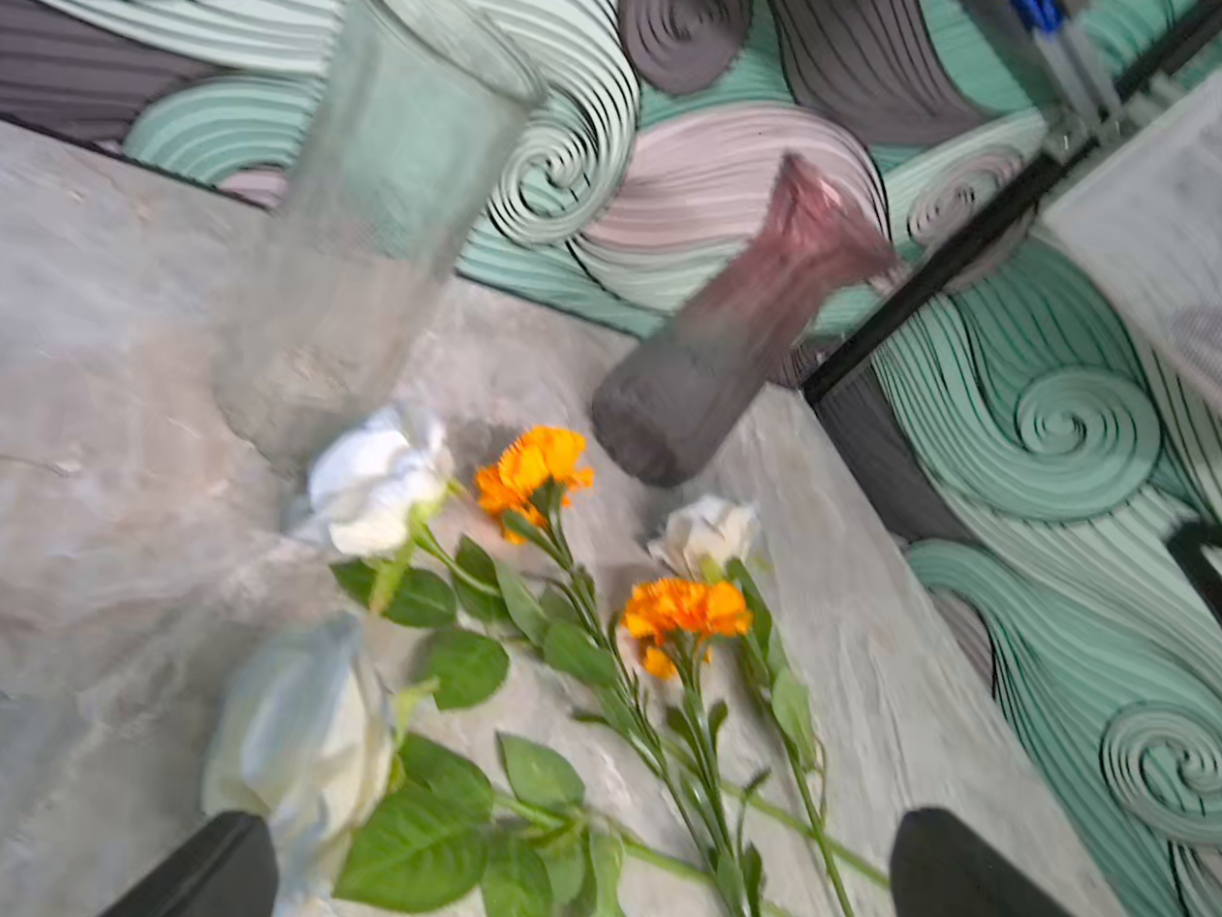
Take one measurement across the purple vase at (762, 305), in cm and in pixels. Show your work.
True span ~ 22.4 cm
Edges: (628, 471), (851, 197)
Apparent span = sqrt((851 - 628)**2 + (471 - 197)**2) = 353 px
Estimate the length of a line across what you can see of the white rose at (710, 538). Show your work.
True span ~ 5.0 cm
Edges: (674, 512), (738, 558)
Apparent span = sqrt((738 - 674)**2 + (558 - 512)**2) = 79 px
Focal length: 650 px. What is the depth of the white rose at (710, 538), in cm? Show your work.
Depth = focal length * true span / apparent span = 650 * 5.0 / 79 = 41.1 cm
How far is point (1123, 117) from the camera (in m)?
0.625
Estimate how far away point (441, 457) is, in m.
0.301
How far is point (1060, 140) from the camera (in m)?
0.659
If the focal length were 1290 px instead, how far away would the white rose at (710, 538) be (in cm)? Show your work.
Depth = focal length * true span / apparent span = 1290 * 5.0 / 79 = 81.6 cm
